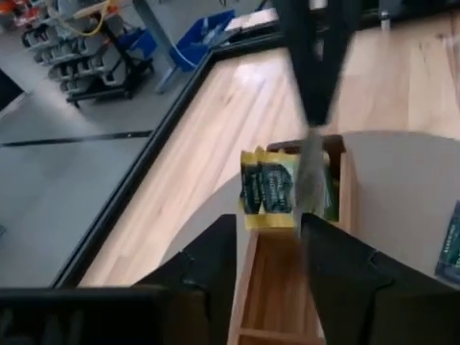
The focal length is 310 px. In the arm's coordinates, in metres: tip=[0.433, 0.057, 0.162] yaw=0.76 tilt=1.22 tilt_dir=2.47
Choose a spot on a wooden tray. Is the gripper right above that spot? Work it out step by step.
Wooden tray: pixel (274, 317)
Spot straight below the gripper: below the picture
Offset right in the picture ≈ -0.044 m
Offset up in the picture ≈ 0.038 m
Picture right, in the arm's axes = (cos(yaw), sin(yaw)) = (cos(0.76), sin(0.76)) = (0.725, 0.689)
Picture up, in the arm's axes = (-sin(yaw), cos(yaw)) = (-0.689, 0.725)
Move = offset right * picture right + offset up * picture up = -0.044 * (0.725, 0.689) + 0.038 * (-0.689, 0.725) = (-0.058, -0.003) m
Target = tip + move = (0.433, 0.057) + (-0.058, -0.003) = (0.375, 0.054) m
Length of the move = sqrt((-0.058)^2 + (-0.003)^2) = 0.058 m
Lined up (within 0.02 m)? 0.058 >= 0.02, so no
